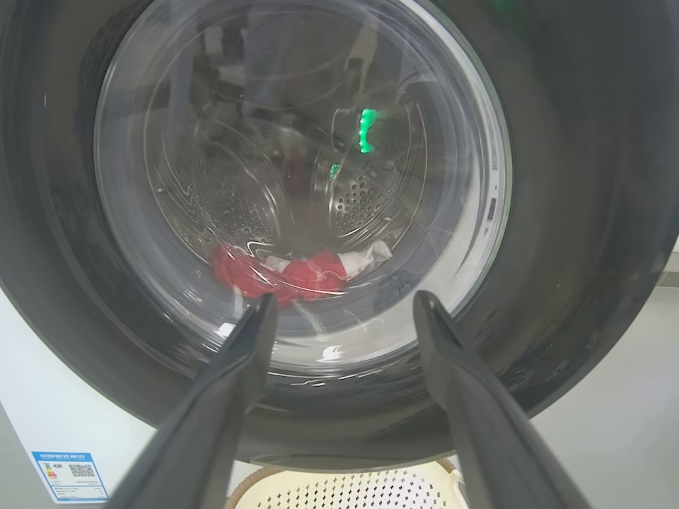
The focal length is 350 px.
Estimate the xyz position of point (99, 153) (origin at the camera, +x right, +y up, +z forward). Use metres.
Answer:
(-0.191, 0.081, 0.277)

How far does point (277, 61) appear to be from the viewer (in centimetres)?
29.3

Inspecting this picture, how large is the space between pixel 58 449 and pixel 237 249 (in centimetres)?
32.7

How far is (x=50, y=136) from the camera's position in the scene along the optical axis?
249 millimetres

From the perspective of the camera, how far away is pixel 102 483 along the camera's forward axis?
42.6 cm

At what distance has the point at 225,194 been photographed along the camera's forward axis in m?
0.360

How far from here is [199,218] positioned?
0.359m

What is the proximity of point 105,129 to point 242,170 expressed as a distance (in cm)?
11.9

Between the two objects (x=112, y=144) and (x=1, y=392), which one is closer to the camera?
(x=112, y=144)

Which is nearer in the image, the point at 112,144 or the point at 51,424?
the point at 112,144

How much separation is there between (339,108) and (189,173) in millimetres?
156

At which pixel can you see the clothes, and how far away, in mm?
(288, 271), 403 mm

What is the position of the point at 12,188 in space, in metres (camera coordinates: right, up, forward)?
(-0.236, 0.048, 0.246)

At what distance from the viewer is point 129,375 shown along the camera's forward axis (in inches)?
12.31

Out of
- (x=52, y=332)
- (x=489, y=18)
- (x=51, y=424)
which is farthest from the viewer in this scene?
(x=51, y=424)

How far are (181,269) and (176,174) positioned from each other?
0.302 feet

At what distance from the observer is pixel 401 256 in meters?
0.377

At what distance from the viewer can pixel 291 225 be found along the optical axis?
38.9cm
